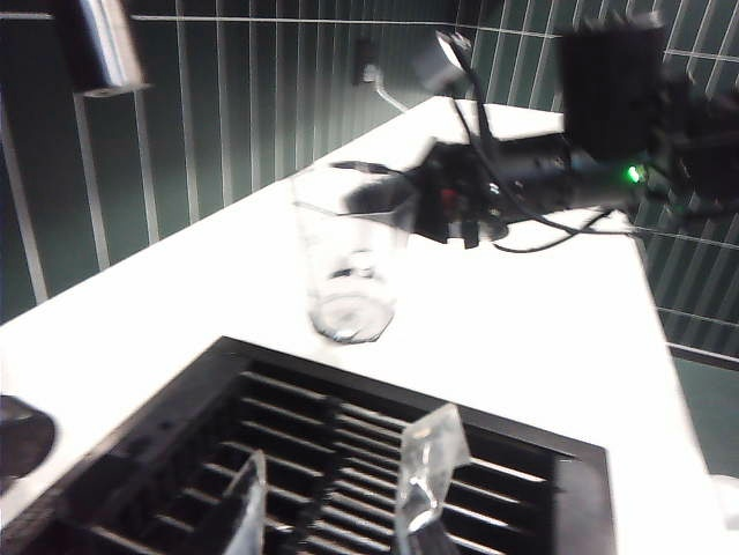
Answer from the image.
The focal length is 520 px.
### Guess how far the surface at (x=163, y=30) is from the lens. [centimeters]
54.5 centimeters

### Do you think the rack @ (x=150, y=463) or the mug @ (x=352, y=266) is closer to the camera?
the mug

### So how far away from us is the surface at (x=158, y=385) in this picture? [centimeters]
48.5 centimeters

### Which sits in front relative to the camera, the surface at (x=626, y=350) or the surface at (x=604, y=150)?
the surface at (x=604, y=150)

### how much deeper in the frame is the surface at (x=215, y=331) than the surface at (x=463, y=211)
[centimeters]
23.1 centimeters

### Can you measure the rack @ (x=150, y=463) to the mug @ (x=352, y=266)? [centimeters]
23.7 centimeters

